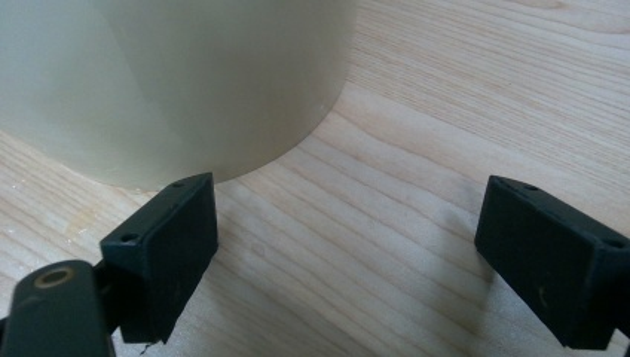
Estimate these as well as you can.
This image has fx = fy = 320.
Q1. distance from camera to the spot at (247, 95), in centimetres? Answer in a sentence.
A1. In camera coordinates, the spot at (247, 95) has a depth of 8.5 centimetres.

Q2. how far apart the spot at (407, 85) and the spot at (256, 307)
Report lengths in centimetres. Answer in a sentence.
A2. A string stretched from the spot at (407, 85) to the spot at (256, 307) would measure 10.1 centimetres.

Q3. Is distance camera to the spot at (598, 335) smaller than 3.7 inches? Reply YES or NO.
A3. YES

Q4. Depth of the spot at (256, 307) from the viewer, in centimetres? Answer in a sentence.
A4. The camera is separated from the spot at (256, 307) by 9.4 centimetres.

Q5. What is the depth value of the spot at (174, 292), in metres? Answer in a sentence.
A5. The spot at (174, 292) has a depth from the camera of 0.069 metres.

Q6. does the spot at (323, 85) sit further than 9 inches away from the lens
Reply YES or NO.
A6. NO

